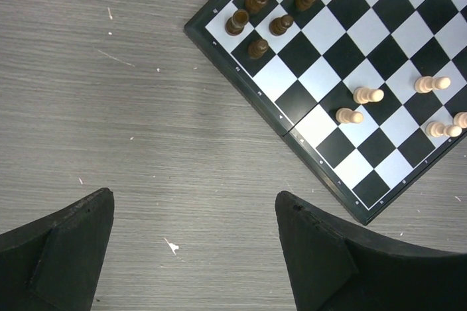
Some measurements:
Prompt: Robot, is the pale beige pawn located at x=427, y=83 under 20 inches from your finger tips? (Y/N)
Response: Y.

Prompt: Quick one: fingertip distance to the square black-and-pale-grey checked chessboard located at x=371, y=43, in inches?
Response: 9.8 inches.

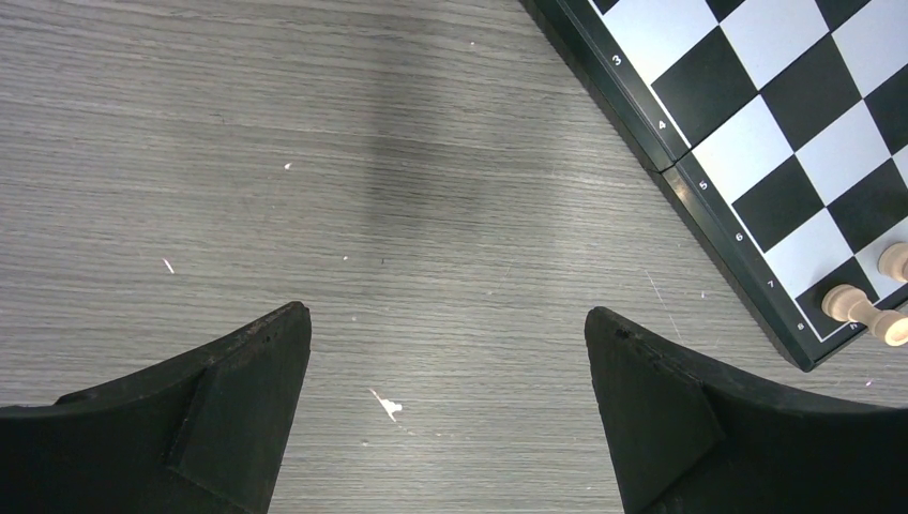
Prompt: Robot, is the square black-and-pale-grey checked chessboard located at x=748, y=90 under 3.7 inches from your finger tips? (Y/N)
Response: N.

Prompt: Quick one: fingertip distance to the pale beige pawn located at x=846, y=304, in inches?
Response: 7.5 inches.

